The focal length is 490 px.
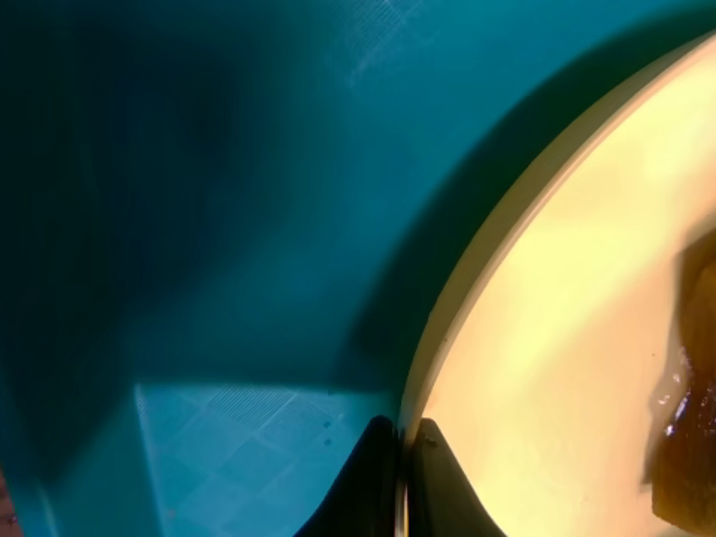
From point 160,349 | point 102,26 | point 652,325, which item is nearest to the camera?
point 102,26

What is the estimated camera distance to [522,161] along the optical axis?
0.308 feet

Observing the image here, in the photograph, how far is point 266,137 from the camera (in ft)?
0.27

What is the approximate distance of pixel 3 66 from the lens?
70 mm

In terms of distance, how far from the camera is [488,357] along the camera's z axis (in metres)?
0.10

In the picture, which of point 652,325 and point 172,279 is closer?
point 172,279

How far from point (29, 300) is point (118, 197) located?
0.072 feet

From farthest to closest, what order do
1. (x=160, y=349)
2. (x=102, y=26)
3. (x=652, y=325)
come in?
(x=652, y=325)
(x=160, y=349)
(x=102, y=26)

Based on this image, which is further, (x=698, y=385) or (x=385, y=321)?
(x=698, y=385)

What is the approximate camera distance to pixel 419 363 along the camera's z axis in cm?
10.3

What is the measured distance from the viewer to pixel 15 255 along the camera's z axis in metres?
0.08

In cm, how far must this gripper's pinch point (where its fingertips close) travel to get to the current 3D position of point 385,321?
2.4

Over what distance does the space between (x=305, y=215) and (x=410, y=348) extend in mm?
37

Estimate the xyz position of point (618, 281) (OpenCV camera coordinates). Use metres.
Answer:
(0.059, 0.003, 0.105)

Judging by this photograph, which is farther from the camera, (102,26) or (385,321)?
(385,321)

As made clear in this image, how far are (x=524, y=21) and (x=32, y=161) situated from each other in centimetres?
8.2

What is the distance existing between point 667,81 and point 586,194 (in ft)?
0.09

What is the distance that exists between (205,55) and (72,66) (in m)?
0.02

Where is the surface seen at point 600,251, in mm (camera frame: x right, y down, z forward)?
(53, -4, 101)

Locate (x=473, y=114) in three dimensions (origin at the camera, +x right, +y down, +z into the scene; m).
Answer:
(0.021, -0.028, 0.086)

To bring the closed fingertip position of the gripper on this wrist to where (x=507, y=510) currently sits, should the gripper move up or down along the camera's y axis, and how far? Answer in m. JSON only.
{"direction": "down", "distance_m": 0.029}

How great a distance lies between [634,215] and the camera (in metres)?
0.10

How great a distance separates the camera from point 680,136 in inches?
3.75

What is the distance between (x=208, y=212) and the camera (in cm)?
8.5

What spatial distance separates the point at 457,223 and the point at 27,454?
0.09 m

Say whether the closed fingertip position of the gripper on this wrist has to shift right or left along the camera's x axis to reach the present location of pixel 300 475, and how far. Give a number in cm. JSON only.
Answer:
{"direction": "left", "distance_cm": 2.1}

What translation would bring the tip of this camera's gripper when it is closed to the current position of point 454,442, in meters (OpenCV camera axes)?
(0.014, 0.005, 0.013)
